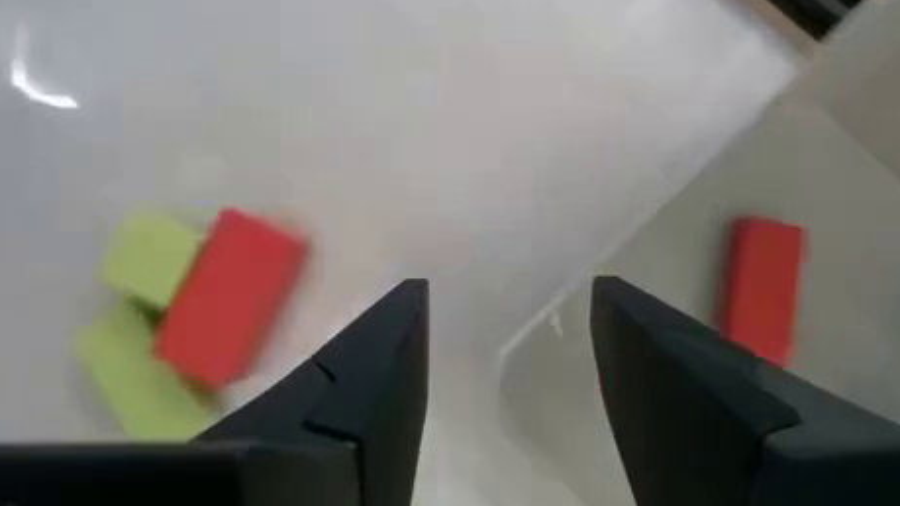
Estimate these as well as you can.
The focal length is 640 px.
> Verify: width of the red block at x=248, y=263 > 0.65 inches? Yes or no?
yes
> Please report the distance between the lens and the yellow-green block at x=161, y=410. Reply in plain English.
The yellow-green block at x=161, y=410 appears at a camera distance of 9 inches.
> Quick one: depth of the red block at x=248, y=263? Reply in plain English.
The red block at x=248, y=263 lies at roughly 9 inches from the camera.
